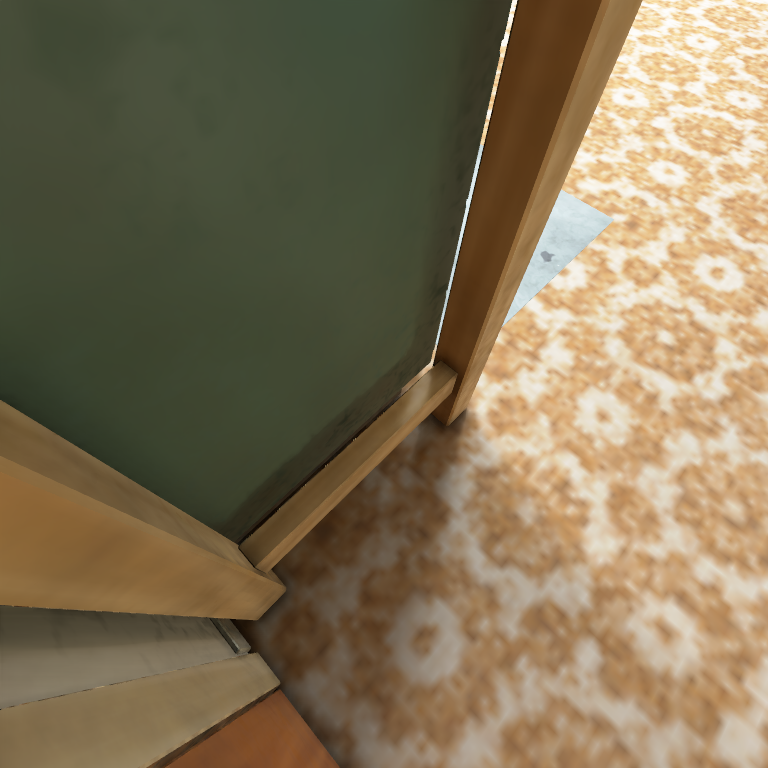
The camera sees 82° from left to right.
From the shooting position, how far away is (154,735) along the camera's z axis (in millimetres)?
315

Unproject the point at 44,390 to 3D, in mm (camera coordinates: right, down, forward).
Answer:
(-223, 4, 290)

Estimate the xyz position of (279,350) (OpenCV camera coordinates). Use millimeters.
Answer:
(-110, -35, 465)

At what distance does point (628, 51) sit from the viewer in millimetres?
1710

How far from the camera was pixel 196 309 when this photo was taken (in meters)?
0.342

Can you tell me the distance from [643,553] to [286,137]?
2.916ft

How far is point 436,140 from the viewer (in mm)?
433

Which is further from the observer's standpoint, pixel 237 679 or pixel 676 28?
pixel 676 28

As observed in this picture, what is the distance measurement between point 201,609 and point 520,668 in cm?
53.3

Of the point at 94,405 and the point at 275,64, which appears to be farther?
the point at 94,405

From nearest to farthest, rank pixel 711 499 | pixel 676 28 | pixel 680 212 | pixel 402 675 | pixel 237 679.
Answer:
pixel 237 679 → pixel 402 675 → pixel 711 499 → pixel 680 212 → pixel 676 28

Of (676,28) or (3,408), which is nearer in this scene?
(3,408)

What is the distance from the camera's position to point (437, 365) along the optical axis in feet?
2.467

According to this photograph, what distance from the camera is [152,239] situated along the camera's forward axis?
278mm

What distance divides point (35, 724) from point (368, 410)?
61.1cm

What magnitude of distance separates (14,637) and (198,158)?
33.1cm

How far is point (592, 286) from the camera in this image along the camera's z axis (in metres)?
1.123

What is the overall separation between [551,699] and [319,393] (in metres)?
0.613

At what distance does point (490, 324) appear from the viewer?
2.060 feet

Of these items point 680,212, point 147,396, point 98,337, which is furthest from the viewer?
point 680,212

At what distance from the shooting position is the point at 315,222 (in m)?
0.380

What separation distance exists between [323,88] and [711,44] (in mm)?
2289

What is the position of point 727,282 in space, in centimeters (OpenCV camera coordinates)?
(89.0, -26.3, 114.1)
